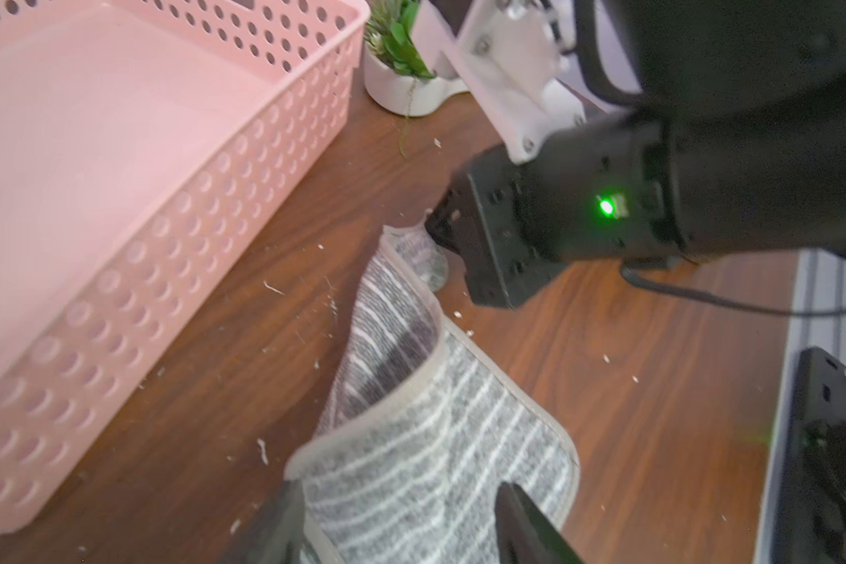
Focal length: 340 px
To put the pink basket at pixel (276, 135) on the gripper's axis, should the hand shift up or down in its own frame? In the gripper's frame, the vertical direction toward the pink basket at pixel (276, 135) is up.
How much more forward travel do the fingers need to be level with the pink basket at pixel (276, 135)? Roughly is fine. The pink basket at pixel (276, 135) is 15 cm ahead.
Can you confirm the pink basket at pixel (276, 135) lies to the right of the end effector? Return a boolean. False
